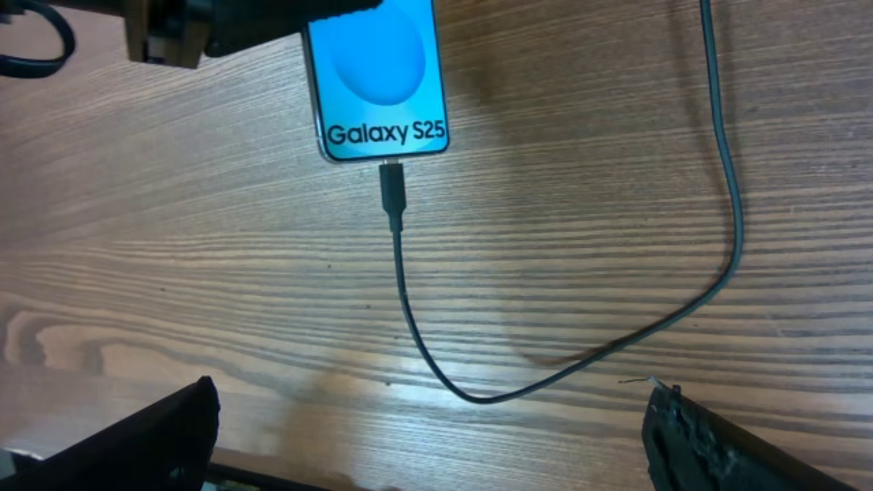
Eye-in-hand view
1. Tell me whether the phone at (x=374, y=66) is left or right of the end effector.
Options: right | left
left
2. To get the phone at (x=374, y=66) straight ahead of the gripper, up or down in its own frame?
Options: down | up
up
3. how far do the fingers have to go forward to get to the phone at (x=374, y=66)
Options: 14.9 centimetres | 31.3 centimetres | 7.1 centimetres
14.9 centimetres
